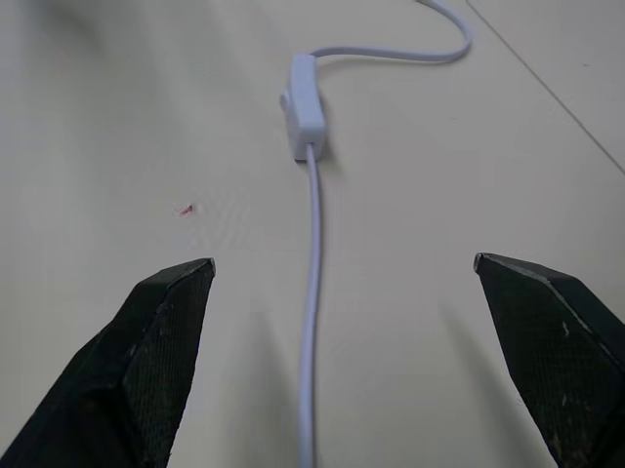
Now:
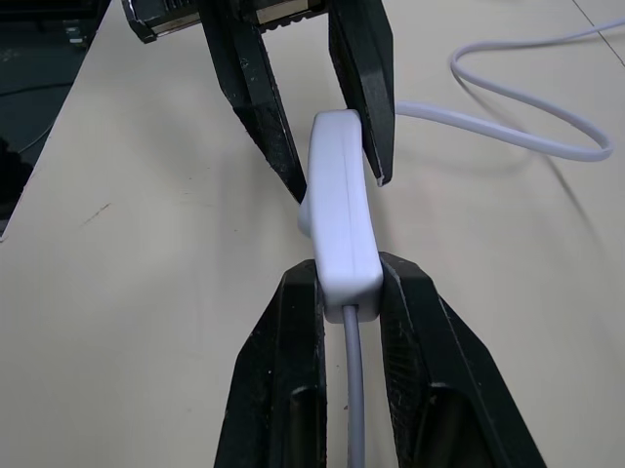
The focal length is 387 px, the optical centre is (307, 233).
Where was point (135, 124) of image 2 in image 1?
out of view
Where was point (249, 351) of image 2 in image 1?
on the gripper
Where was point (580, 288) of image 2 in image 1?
[359, 98]
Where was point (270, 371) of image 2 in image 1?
on the gripper
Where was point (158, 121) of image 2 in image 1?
out of view
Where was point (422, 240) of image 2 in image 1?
[228, 89]
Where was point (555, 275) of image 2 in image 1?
[339, 93]
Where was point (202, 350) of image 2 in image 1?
[41, 201]
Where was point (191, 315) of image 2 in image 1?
[28, 179]
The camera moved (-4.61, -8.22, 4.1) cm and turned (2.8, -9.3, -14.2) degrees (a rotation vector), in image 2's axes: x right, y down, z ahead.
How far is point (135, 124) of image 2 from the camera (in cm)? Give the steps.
Match in image 1: out of view, so can't triangulate
Depth ~ 23.0 cm
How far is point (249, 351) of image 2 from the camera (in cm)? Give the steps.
Match in image 1: it moves with the camera, so can't triangulate
Depth ~ 6.8 cm
